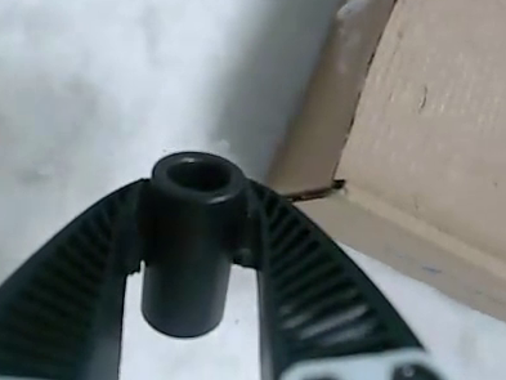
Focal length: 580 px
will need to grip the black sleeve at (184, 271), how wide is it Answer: 2.0 cm
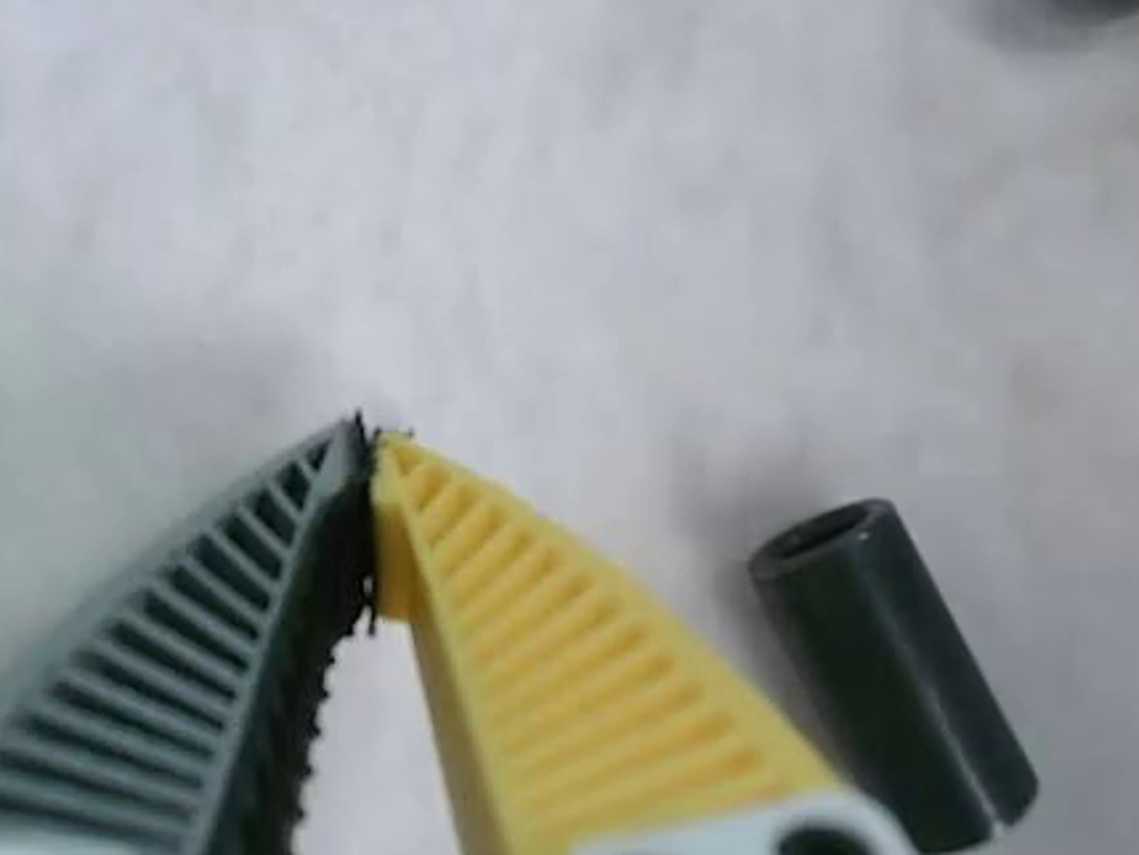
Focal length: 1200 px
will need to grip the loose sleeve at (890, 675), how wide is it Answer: 1.8 cm
